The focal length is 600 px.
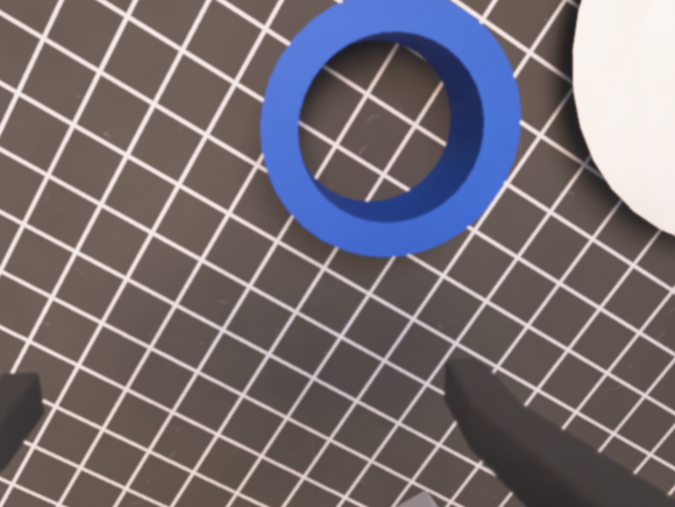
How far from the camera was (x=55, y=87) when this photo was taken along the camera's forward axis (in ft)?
0.881

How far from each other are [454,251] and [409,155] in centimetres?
5.5

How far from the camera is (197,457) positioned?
1.080 feet

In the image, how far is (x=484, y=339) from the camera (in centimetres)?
32.7

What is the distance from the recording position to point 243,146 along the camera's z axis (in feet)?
0.936

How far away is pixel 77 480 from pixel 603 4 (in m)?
0.357

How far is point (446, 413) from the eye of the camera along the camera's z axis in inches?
13.28

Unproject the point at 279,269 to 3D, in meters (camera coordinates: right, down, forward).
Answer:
(-0.030, 0.008, 0.304)

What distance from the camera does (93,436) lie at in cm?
31.9

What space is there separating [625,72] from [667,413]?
19.4 cm

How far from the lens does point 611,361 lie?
33.9 centimetres

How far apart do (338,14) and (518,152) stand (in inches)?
4.79

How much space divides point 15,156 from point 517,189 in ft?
0.806

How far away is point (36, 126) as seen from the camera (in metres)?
0.272

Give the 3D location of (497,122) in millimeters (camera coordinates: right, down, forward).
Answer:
(65, -53, 247)

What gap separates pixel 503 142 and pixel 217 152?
0.430ft

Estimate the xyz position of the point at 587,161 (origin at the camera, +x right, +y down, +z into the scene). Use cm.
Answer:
(12.4, -4.6, 30.6)

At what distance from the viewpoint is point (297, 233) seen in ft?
0.984
